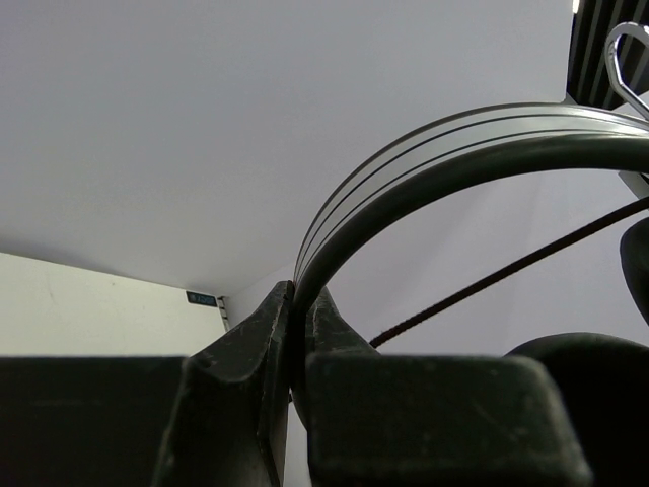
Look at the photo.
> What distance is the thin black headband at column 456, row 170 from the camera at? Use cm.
Close to 9.1 cm.
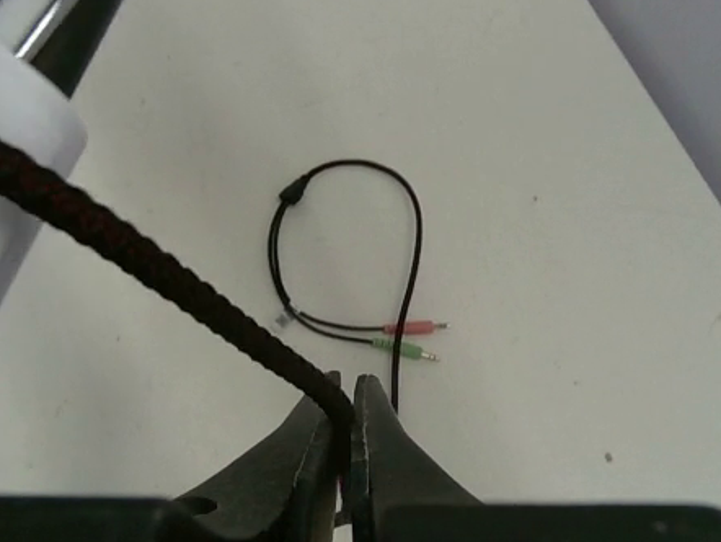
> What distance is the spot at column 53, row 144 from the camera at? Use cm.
Close to 7.4 cm.
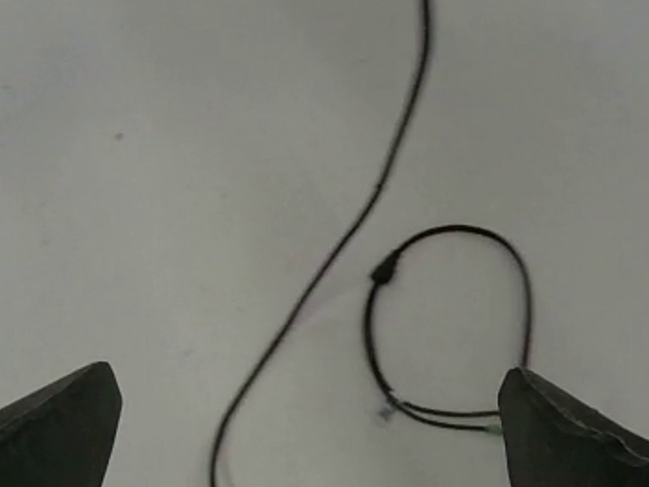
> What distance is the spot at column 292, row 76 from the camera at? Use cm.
Close to 59.9 cm.
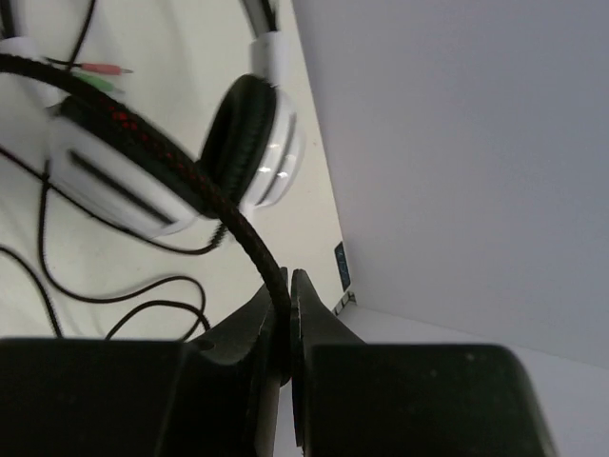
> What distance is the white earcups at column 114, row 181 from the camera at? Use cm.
Close to 16.1 cm.
